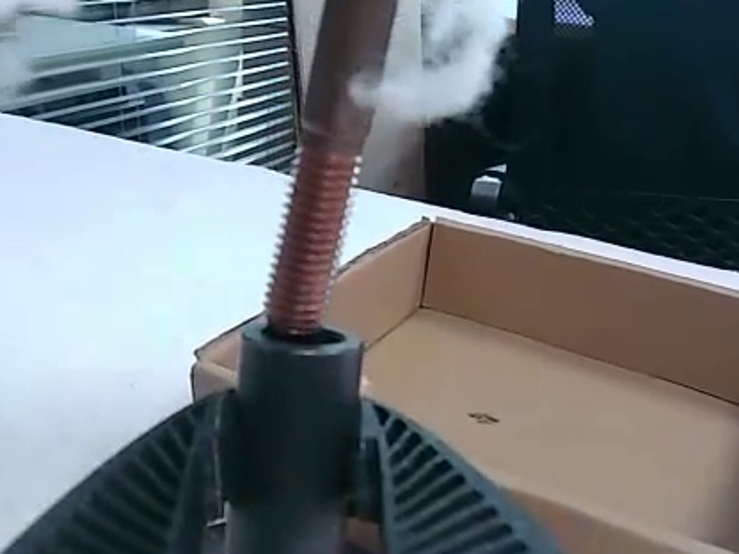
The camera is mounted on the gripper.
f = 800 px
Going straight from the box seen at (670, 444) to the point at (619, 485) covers 3.4 cm.
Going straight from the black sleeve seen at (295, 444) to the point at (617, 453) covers 18.6 cm.
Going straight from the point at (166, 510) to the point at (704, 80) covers 63.0 cm.
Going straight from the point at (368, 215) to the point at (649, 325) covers 22.4 cm.
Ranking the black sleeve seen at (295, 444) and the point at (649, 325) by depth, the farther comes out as the point at (649, 325).
